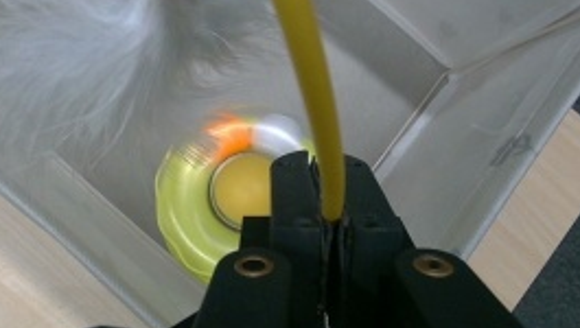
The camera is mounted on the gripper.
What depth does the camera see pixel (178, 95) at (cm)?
38 centimeters

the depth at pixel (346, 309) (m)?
0.08 meters

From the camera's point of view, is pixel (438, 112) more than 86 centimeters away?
No

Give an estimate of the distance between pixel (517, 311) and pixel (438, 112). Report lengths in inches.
34 inches

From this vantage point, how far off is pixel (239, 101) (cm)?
38 centimeters

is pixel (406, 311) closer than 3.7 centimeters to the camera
No

